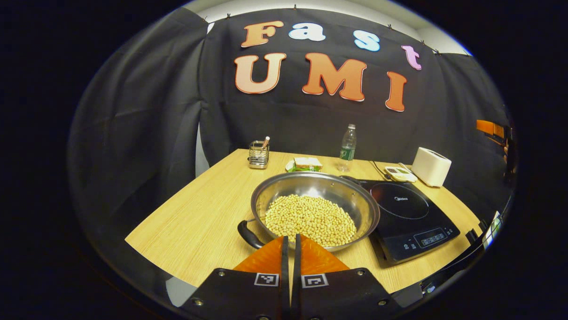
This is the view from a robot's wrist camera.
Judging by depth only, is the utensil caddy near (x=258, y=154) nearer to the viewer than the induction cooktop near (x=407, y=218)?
Nope
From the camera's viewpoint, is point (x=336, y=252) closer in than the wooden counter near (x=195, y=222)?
Yep
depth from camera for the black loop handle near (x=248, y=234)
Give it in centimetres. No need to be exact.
21 centimetres
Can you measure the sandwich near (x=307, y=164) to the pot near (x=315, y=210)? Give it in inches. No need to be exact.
10 inches
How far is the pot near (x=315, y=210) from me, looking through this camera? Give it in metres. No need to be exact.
0.33 metres
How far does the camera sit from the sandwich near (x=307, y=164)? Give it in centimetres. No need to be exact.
57 centimetres
